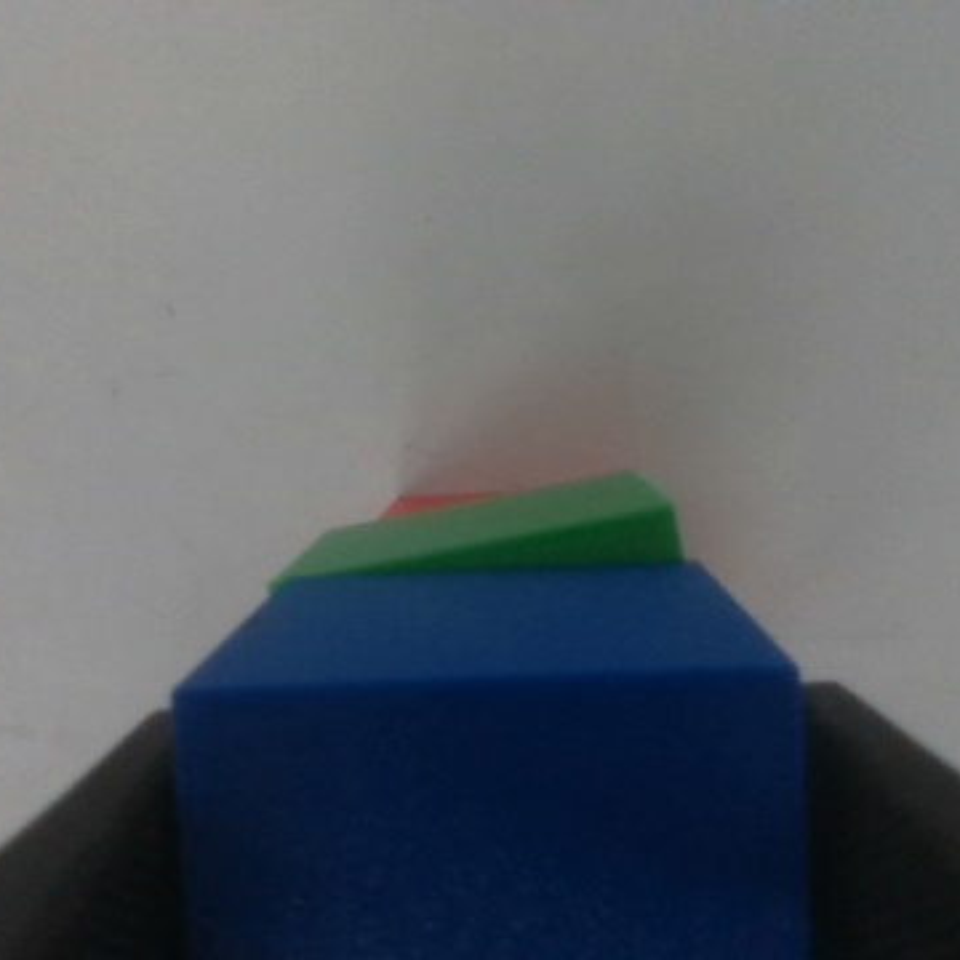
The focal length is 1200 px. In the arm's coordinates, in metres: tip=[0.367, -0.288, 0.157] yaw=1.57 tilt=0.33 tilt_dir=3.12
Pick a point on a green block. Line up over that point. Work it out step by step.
Green block: at (596, 521)
Spot straight below the gripper: (525, 776)
Error right in the picture: about 0.014 m
Error up in the picture: about 0.019 m
Picture right, in the arm's axes = (cos(yaw), sin(yaw)) = (cos(1.57), sin(1.57)) = (0.001, 1.000)
Picture up, in the arm's axes = (-sin(yaw), cos(yaw)) = (-1.000, 0.001)
Move = error right * picture right + error up * picture up = 0.014 * (0.001, 1.000) + 0.019 * (-1.000, 0.001) = (-0.019, 0.014) m
New position = tip + move = (0.367, -0.288) + (-0.019, 0.014) = (0.348, -0.274) m
Distance to move = sqrt((-0.019)^2 + 0.014^2) = 0.024 m
Lined up to begin with (within 0.02 m)? 0.024 >= 0.02, so no
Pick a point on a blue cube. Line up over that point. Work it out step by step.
Blue cube: at (489, 758)
Spot straight below the gripper: (525, 776)
Error right in the picture: about -0.003 m
Error up in the picture: about 0.007 m
Picture right, in the arm's axes = (cos(yaw), sin(yaw)) = (cos(1.57), sin(1.57)) = (0.001, 1.000)
Picture up, in the arm's axes = (-sin(yaw), cos(yaw)) = (-1.000, 0.001)
Move = error right * picture right + error up * picture up = -0.003 * (0.001, 1.000) + 0.007 * (-1.000, 0.001) = (-0.007, -0.003) m
New position = tip + move = (0.367, -0.288) + (-0.007, -0.003) = (0.360, -0.291) m
Distance to move = sqrt((-0.007)^2 + (-0.003)^2) = 0.008 m
Lined up to begin with (within 0.02 m)? 0.008 < 0.02, so yes
